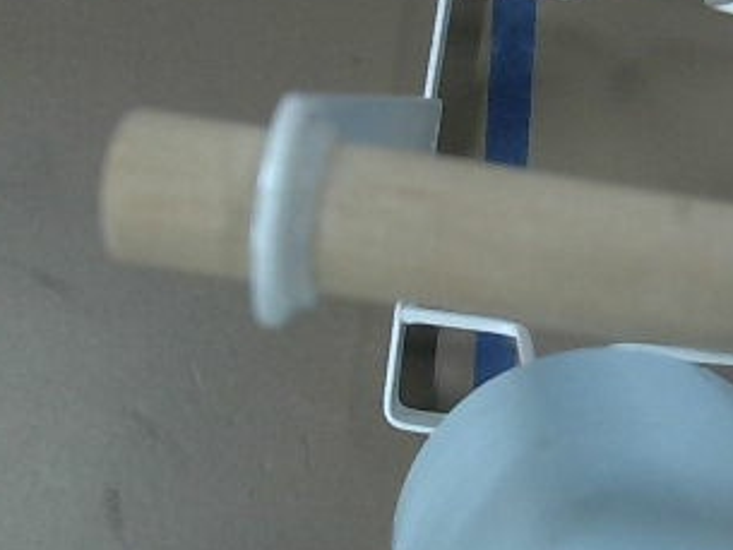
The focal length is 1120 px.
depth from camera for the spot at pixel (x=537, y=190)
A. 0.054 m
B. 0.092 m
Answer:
B. 0.092 m
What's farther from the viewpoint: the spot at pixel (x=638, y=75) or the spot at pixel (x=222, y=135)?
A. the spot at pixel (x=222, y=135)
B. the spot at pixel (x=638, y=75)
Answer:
B. the spot at pixel (x=638, y=75)
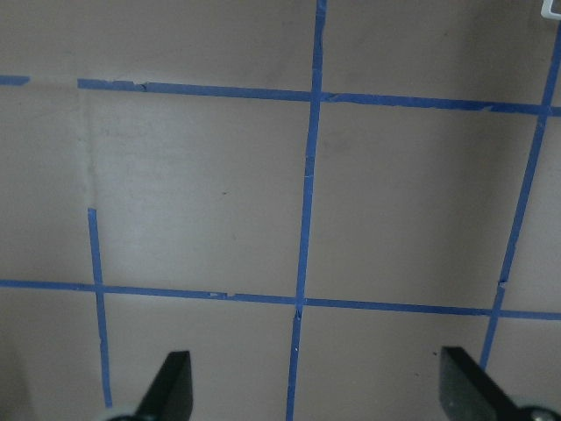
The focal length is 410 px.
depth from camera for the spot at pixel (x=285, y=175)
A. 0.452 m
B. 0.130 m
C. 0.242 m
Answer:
A. 0.452 m
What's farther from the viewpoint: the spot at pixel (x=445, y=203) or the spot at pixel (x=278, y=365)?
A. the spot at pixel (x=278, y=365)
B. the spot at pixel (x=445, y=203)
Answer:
A. the spot at pixel (x=278, y=365)
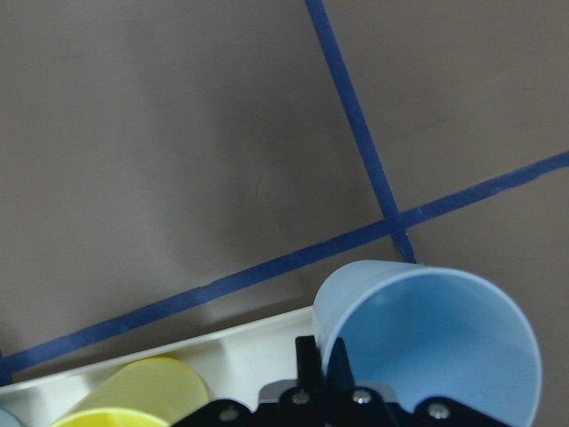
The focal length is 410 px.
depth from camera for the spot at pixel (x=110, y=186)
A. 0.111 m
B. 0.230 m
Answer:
B. 0.230 m
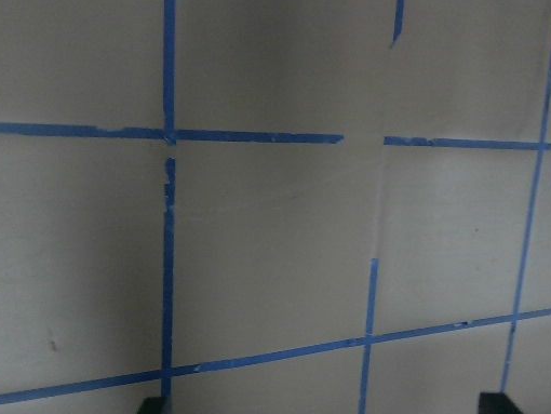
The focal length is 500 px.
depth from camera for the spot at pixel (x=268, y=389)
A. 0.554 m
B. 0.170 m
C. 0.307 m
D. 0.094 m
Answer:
A. 0.554 m
